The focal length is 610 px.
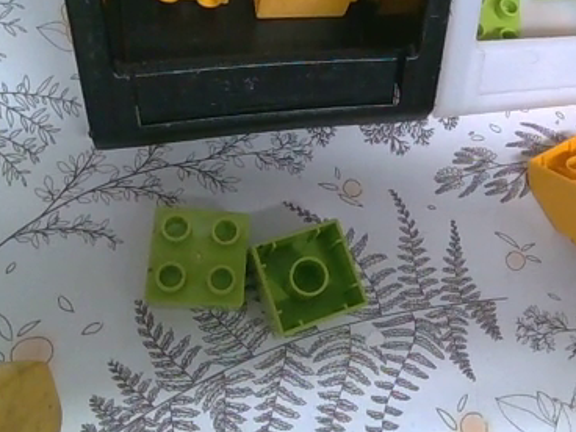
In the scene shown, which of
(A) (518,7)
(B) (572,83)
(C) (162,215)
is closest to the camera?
(C) (162,215)

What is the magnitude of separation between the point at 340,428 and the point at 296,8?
162mm

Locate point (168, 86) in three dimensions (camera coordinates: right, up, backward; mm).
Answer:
(-38, 41, -196)

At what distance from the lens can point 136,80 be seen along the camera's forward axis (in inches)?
7.58

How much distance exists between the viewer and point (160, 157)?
23.3cm

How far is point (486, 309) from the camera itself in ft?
0.779

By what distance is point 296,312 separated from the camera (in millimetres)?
208

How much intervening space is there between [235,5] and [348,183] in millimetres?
88

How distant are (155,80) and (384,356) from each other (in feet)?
0.414

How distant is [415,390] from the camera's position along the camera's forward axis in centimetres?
22.6

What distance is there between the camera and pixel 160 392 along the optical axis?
0.703 feet

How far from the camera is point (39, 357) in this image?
0.212 m

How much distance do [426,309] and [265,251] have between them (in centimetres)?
6.9

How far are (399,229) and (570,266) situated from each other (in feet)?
0.248

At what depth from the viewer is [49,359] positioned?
0.696 ft

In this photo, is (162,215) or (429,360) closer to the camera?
(162,215)

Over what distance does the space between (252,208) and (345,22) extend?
91mm

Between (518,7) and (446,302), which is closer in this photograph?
(446,302)

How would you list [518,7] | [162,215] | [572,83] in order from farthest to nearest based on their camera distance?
[518,7] → [572,83] → [162,215]

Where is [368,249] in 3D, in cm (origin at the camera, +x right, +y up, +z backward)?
(3.2, -1.3, -23.7)

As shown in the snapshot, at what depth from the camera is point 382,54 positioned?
0.207 metres

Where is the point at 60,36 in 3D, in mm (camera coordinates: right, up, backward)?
(-88, 70, -239)

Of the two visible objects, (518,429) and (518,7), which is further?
(518,7)
